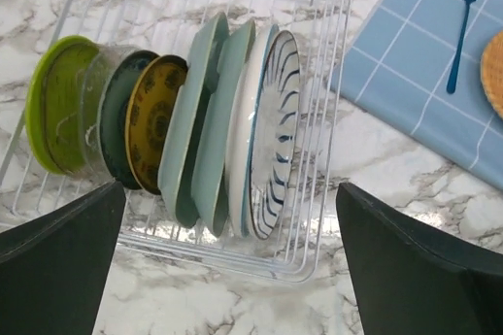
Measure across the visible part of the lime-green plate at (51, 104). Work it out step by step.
Physical size ≈ 13.4 cm
Opposite edges: (50, 171), (67, 37)
Apparent size = √((67 − 50)² + (171 − 37)²) = 135 px
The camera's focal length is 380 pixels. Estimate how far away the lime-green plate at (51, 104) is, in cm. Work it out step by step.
Depth = focal length × physical size / apparent size = 380 × 13.4 / 135 = 37.7 cm
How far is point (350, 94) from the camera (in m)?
0.501
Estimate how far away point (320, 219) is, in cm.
45.6
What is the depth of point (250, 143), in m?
0.275
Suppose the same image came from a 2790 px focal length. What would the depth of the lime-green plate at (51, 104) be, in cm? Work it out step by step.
Depth = focal length × physical size / apparent size = 2790 × 13.4 / 135 = 276.9 cm
